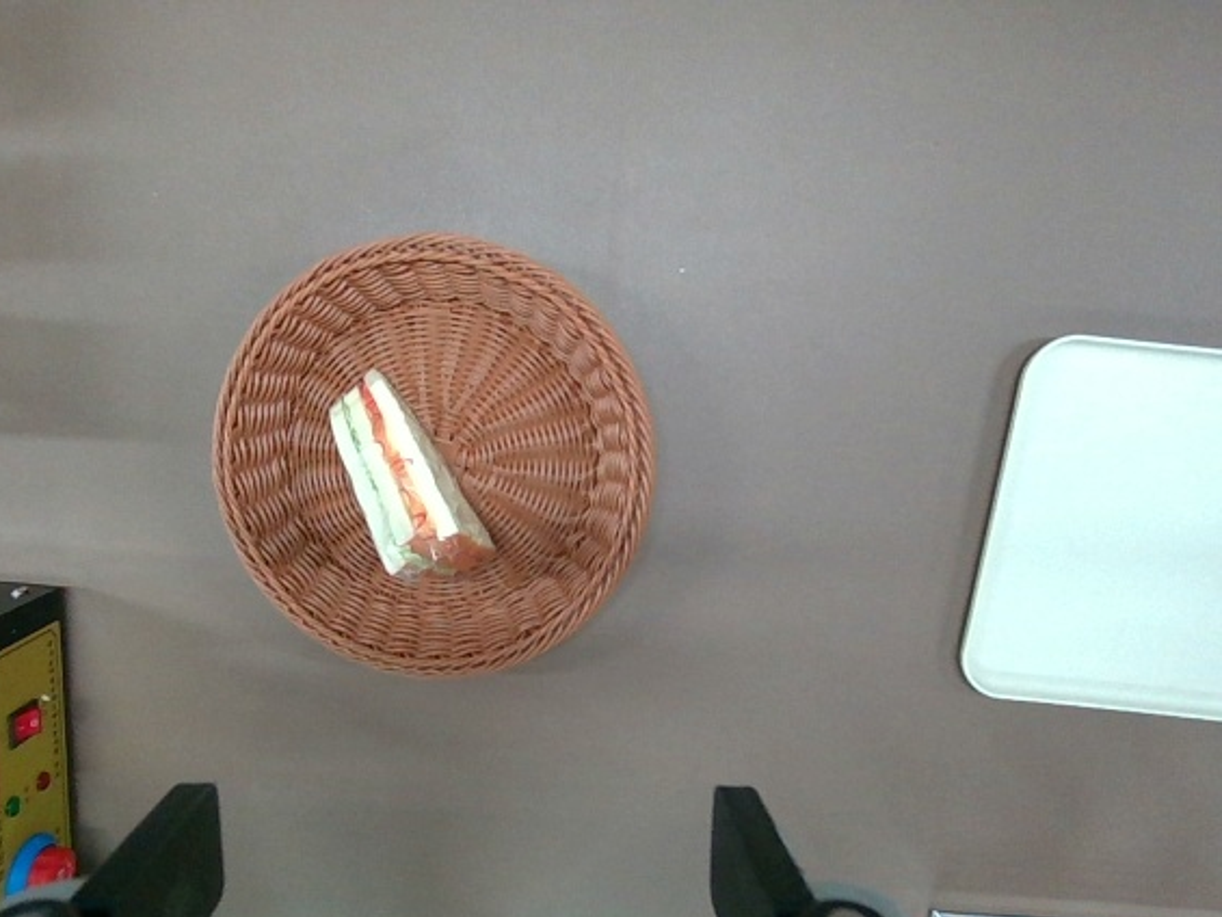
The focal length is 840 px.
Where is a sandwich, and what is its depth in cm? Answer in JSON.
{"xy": [407, 481], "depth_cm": 51.2}
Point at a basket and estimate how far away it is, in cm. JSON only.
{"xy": [541, 401], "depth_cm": 58.1}
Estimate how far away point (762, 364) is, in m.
0.58
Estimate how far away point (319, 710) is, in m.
0.65
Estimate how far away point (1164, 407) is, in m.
0.58
